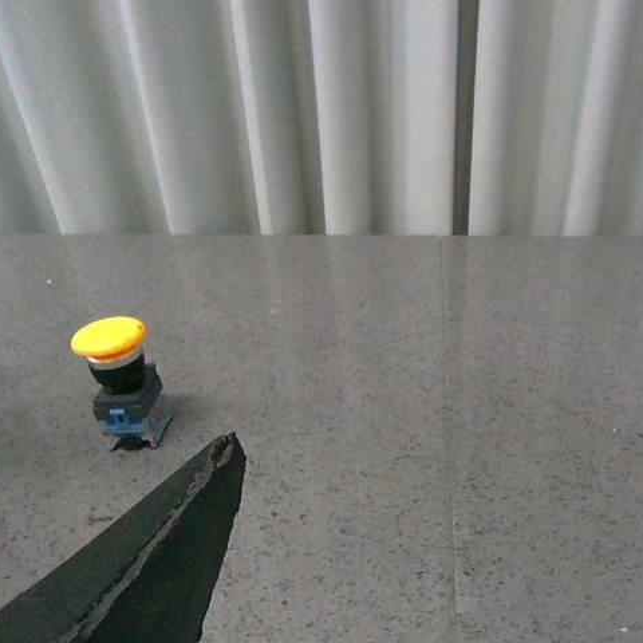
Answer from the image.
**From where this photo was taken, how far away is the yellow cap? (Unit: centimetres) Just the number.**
29.4

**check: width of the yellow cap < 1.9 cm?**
No

